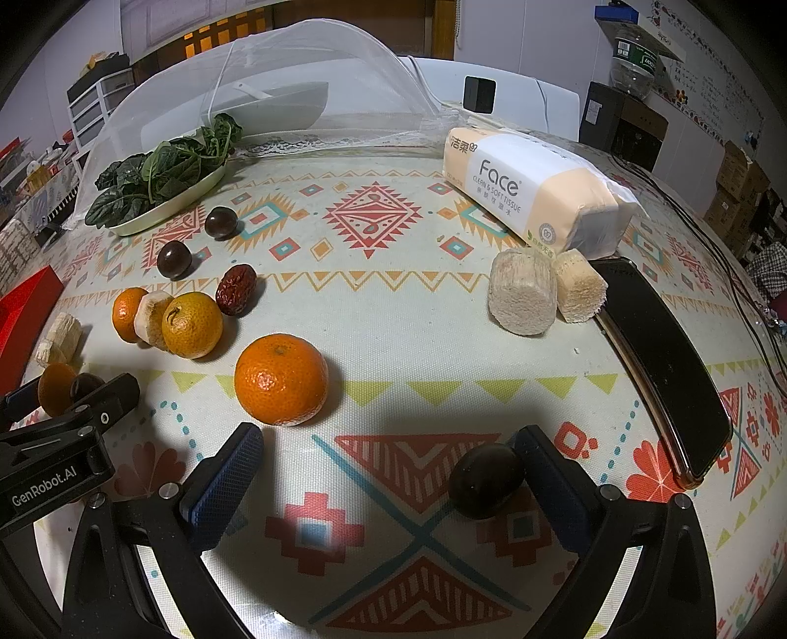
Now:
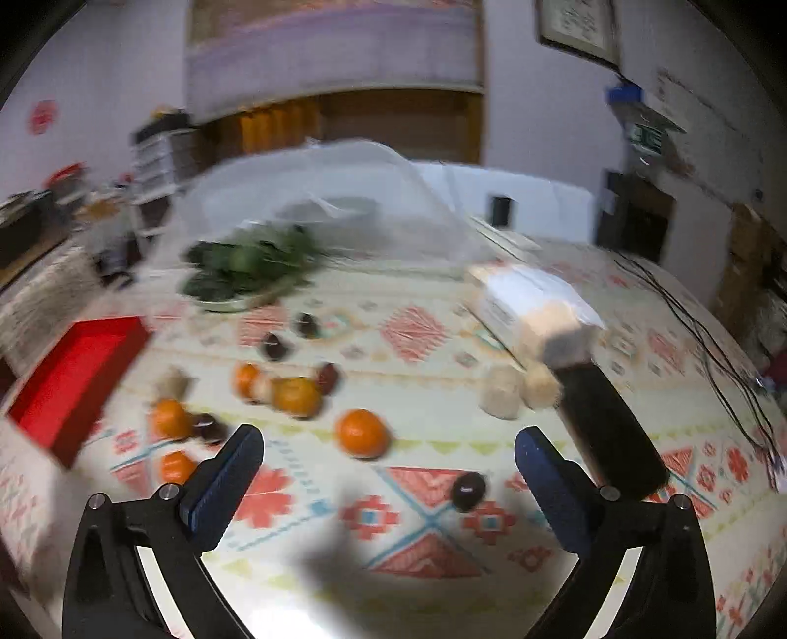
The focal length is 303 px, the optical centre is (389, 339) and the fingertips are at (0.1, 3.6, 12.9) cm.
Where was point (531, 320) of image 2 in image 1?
[552, 187]
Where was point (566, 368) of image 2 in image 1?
[600, 264]
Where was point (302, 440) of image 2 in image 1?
[200, 397]
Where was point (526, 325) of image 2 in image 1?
[545, 193]
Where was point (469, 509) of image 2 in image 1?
[488, 511]
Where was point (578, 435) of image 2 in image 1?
[633, 363]
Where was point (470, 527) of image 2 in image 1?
[490, 540]
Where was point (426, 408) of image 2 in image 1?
[398, 324]
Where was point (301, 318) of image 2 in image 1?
[215, 213]
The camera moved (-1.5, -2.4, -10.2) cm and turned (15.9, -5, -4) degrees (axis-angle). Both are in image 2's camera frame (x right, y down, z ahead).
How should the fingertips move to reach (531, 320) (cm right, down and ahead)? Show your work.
Same point in image 1: (552, 187)
Lens distortion: too large to triangulate
Estimated depth: about 25.4 cm
Right of the camera: about 13.0 cm
Down from the camera: about -1.7 cm
From the fingertips = (right, down, depth) - fingertips = (13.0, -1.7, 25.4) - (0.1, 3.6, 12.9) = (12.9, -5.3, 12.5) cm
If I closed now, would that point be between the fingertips? no
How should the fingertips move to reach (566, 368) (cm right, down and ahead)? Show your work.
Same point in image 1: (600, 264)
Lens distortion: too large to triangulate
Estimated depth: about 26.0 cm
Right of the camera: about 17.5 cm
Down from the camera: about 2.9 cm
From the fingertips = (right, down, depth) - fingertips = (17.5, 2.9, 26.0) - (0.1, 3.6, 12.9) = (17.4, -0.7, 13.1) cm
If I closed now, would that point be between the fingertips? no
